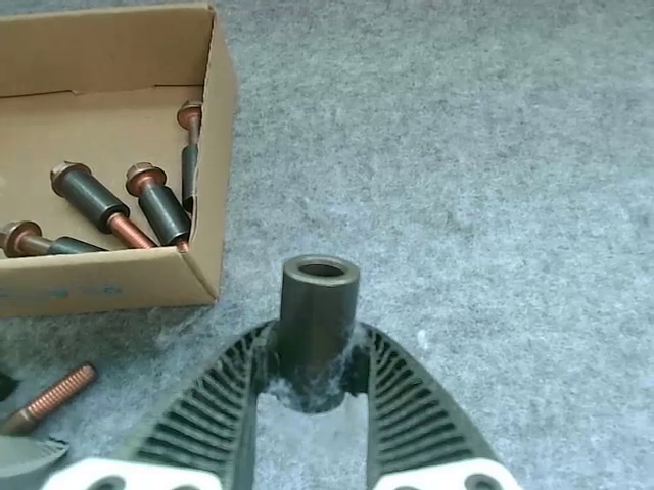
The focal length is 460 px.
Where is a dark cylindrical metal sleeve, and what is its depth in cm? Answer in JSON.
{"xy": [165, 213], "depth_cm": 22.4}
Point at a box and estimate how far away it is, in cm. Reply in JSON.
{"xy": [96, 82], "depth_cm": 28.1}
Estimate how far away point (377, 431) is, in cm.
8.8
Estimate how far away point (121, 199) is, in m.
0.249
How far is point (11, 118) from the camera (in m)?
0.280
